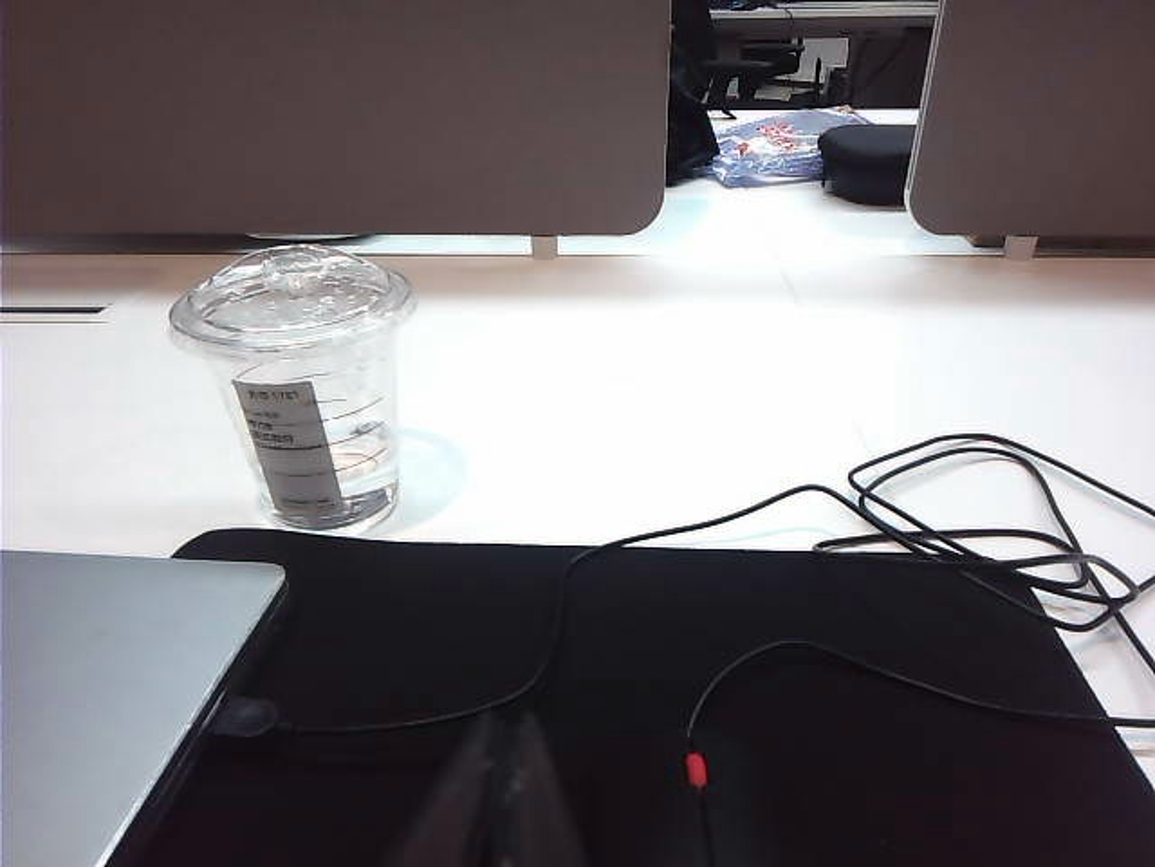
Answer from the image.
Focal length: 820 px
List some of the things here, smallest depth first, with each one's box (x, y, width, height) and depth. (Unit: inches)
1. black desk mat: [144, 531, 1011, 336]; 10.1 in
2. silver laptop: [0, 551, 283, 316]; 10.8 in
3. black cable: [684, 639, 471, 111]; 10.8 in
4. clear plastic cup: [170, 246, 245, 283]; 12.2 in
5. black cable: [282, 434, 873, 301]; 13.5 in
6. gray desk divider: [908, 0, 247, 256]; 24.7 in
7. gray desk divider: [2, 0, 668, 255]; 25.1 in
8. black case: [818, 125, 97, 81]; 32.5 in
9. clear plastic bag: [702, 107, 168, 81]; 39.5 in

